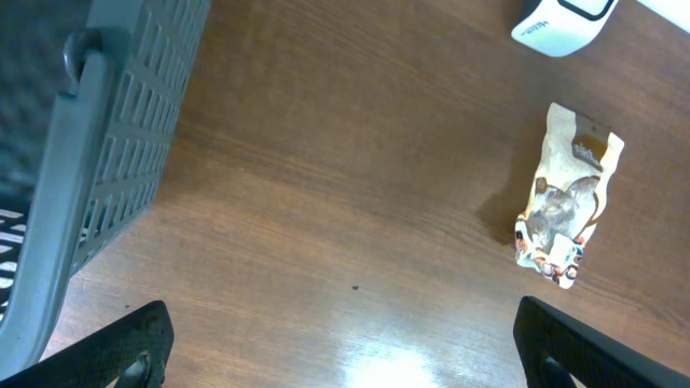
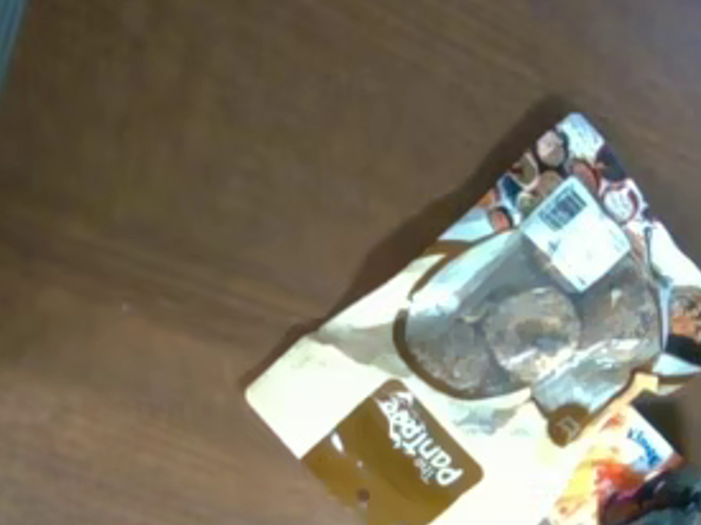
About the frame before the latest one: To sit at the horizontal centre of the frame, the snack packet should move left.
